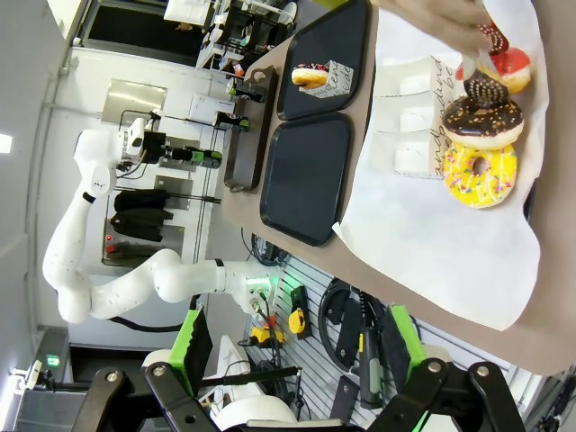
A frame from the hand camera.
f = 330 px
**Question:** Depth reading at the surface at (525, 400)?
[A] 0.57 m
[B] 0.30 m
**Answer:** [B] 0.30 m

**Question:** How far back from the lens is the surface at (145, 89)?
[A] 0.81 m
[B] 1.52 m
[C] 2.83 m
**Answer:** [C] 2.83 m

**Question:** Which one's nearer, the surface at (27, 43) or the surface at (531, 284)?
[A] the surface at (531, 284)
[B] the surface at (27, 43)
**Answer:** [A] the surface at (531, 284)

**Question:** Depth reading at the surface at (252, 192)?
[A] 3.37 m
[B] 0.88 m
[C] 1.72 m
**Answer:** [B] 0.88 m

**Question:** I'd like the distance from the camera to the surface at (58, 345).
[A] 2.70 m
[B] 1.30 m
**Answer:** [A] 2.70 m

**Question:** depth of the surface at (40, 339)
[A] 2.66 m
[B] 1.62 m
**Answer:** [A] 2.66 m

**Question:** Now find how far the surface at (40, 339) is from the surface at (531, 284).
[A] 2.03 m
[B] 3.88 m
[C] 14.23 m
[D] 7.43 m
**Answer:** [B] 3.88 m

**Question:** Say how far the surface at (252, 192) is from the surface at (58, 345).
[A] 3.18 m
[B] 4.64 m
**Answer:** [A] 3.18 m

